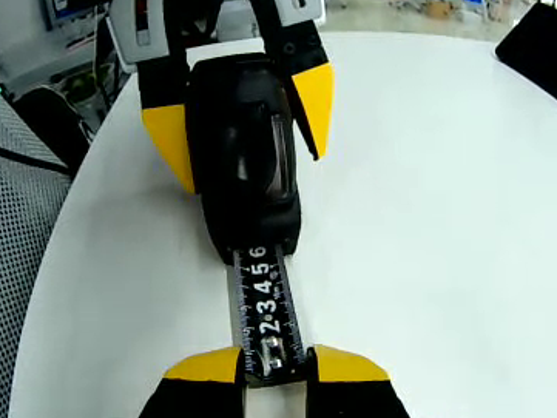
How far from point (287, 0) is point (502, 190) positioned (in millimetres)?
188

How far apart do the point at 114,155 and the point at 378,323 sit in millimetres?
225

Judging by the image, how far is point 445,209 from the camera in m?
0.183

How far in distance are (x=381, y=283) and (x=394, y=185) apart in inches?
2.89

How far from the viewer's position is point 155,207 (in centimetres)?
19.5

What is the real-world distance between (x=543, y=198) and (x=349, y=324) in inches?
7.15

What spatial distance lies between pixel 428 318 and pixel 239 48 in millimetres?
450

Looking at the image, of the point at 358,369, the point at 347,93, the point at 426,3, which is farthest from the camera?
the point at 426,3

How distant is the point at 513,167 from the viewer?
20.9 cm

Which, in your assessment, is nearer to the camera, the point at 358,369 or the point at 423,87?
the point at 358,369

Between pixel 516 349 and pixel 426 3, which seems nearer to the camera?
pixel 516 349

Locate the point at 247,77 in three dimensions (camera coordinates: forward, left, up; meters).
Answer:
(0.134, 0.013, 0.057)

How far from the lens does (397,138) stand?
0.236 metres

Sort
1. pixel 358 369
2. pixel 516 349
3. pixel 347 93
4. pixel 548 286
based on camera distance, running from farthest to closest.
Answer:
pixel 347 93
pixel 548 286
pixel 516 349
pixel 358 369

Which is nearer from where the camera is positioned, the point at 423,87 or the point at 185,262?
the point at 185,262

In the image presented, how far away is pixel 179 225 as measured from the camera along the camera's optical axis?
184mm

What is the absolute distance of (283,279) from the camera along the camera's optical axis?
14.2 cm

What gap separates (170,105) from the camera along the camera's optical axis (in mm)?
145

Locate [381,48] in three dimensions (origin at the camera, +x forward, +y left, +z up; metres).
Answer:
(0.394, -0.144, 0.219)

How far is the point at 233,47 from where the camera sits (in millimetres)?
457

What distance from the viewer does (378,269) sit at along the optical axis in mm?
158

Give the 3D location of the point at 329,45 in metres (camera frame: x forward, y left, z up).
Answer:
(0.399, -0.070, 0.221)

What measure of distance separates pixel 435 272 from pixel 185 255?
13.2 centimetres
